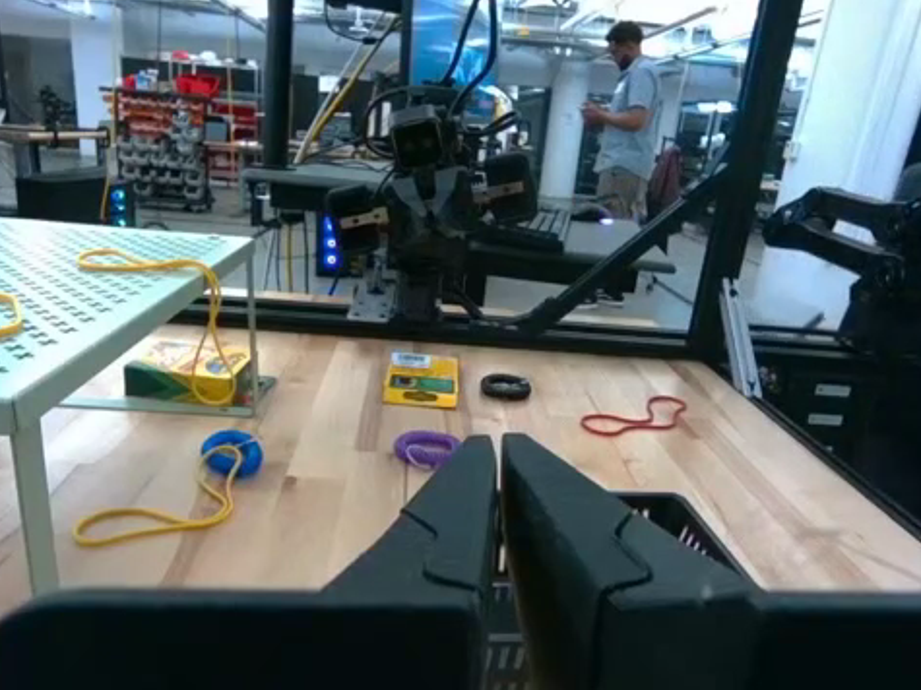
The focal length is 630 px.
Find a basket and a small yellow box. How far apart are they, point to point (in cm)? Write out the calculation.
Basket: at (666, 508), depth ≈ 36.8 cm
Small yellow box: at (421, 378), depth ≈ 64.2 cm
Offset in the image plane ≈ 16.5 cm
Depth offset = 64.2 - 36.8 = 27.4 cm
Distance = sqrt(offset in the image plane^2 + depth offset^2) = sqrt(16.5^2 + 27.4^2) = 32.0 cm
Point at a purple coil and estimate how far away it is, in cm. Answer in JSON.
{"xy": [425, 448], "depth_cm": 51.0}
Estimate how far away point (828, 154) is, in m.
3.474
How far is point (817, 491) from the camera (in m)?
0.503
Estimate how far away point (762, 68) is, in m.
0.696
